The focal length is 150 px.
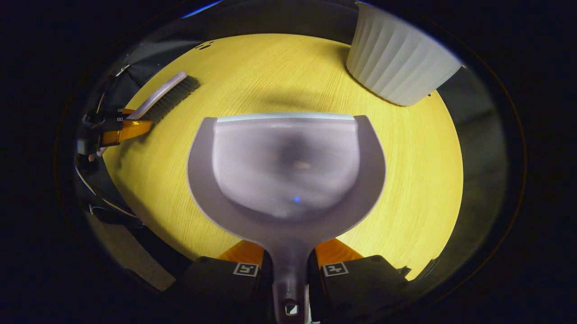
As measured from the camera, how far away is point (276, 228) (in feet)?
0.431

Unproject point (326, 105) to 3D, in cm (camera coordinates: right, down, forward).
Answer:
(6.3, -11.8, 22.3)

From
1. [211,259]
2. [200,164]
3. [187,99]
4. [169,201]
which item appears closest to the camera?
[211,259]

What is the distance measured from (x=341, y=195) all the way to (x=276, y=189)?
3.02 inches

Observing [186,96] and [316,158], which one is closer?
[316,158]

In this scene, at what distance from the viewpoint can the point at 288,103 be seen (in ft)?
0.733

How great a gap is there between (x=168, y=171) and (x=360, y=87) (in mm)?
425

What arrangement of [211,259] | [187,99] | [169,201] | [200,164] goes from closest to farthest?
[211,259], [200,164], [169,201], [187,99]

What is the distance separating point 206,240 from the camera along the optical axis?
0.170m

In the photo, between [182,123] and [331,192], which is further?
[182,123]

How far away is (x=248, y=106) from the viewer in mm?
223

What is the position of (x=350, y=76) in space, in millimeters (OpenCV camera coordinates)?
(139, -228, 244)

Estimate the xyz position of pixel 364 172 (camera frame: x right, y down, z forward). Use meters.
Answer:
(0.088, 0.009, 0.154)

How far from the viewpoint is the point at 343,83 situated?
23.7 centimetres

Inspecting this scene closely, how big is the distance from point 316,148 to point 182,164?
8.59 inches

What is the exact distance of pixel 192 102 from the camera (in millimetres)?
231

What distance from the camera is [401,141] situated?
0.206m

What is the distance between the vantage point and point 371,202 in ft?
0.394

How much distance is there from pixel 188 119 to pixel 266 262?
0.295 meters

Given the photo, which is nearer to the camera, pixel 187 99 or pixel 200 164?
pixel 200 164

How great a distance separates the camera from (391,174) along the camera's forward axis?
7.59 inches

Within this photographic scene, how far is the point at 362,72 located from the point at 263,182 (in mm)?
293

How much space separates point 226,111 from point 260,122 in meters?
0.104
